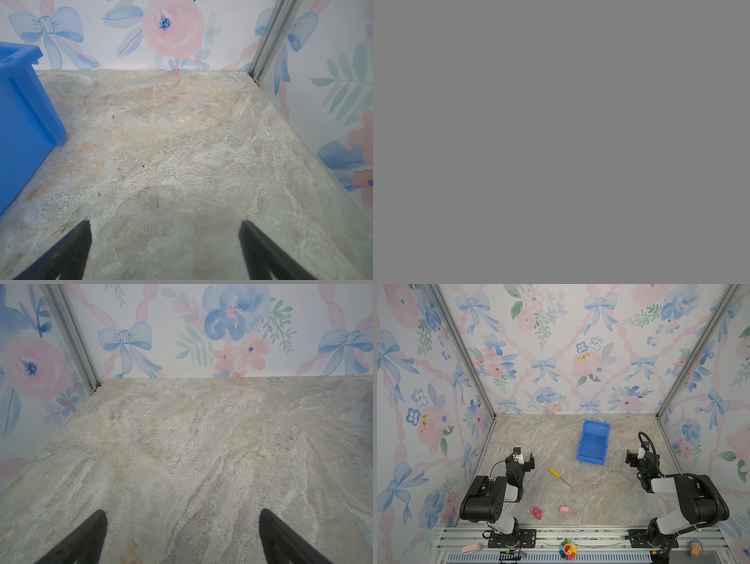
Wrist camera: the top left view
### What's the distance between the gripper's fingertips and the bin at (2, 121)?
18.2 centimeters.

